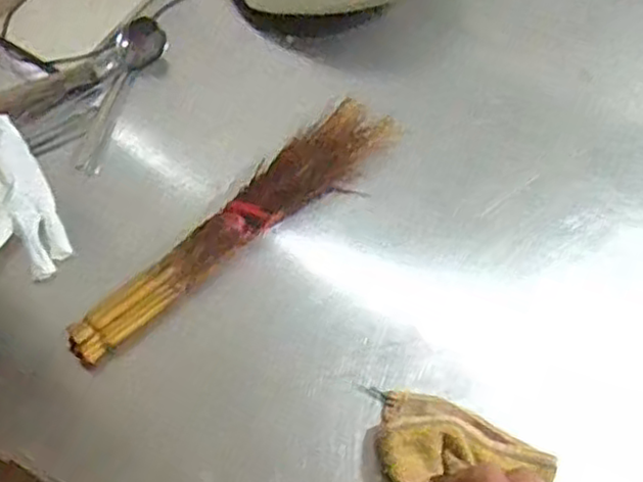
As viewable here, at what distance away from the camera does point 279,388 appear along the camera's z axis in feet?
1.953

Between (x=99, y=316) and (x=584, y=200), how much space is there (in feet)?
1.534

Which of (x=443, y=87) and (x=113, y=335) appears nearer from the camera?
(x=113, y=335)

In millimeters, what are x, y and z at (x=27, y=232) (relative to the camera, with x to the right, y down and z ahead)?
(-260, -8, 620)

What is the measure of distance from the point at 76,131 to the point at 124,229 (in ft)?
0.388

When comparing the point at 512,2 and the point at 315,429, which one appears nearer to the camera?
the point at 315,429

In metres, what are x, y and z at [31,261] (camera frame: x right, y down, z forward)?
(-0.254, 0.018, 0.615)

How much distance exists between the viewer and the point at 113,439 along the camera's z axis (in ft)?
1.899

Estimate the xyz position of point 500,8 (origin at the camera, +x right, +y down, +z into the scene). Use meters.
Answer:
(0.183, -0.238, 0.747)

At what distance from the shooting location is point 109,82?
708 millimetres

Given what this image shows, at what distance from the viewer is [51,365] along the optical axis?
595 mm

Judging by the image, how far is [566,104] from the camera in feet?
2.425

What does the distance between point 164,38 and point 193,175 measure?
15.9cm

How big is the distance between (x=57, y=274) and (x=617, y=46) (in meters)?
0.599

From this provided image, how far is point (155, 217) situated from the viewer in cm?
65.6

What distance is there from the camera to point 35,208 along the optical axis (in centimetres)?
62.6

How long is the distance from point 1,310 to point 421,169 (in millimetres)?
407

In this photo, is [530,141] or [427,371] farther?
[530,141]

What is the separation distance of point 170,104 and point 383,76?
0.714 feet

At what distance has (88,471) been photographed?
57.1 centimetres

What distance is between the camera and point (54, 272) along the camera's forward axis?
62.2 cm
